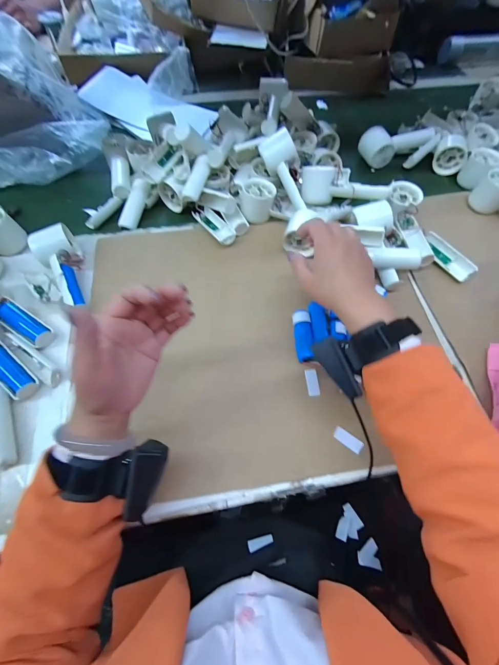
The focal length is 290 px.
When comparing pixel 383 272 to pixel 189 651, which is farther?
pixel 383 272

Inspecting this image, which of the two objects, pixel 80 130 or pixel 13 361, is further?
pixel 80 130

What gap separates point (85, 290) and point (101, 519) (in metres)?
0.323

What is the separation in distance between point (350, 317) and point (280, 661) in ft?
0.958

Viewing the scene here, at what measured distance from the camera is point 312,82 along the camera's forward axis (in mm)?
727

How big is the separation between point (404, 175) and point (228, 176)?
381mm

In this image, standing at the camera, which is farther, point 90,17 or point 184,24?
point 90,17

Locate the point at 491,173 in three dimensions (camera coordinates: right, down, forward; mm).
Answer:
(424, -278, 505)

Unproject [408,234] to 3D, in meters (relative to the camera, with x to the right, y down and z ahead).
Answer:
(0.266, -0.163, 0.483)

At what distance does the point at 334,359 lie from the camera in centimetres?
30.9

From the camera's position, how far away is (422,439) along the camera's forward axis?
25.3 cm

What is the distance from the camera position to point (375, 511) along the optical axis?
0.469 m

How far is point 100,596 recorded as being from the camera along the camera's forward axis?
0.274 meters

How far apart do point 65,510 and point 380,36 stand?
3.447 feet

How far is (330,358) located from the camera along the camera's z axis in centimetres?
31.1

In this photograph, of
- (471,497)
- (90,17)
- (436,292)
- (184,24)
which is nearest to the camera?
(471,497)

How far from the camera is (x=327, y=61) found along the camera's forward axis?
699mm

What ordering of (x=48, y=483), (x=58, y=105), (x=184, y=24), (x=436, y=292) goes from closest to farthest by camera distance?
1. (x=48, y=483)
2. (x=436, y=292)
3. (x=58, y=105)
4. (x=184, y=24)

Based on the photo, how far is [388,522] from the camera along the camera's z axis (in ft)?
1.491

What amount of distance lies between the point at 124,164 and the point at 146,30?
0.514 m

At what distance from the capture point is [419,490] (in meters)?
0.260

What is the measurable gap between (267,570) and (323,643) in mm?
153

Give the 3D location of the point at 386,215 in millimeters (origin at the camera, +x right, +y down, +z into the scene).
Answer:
(216, -184, 455)
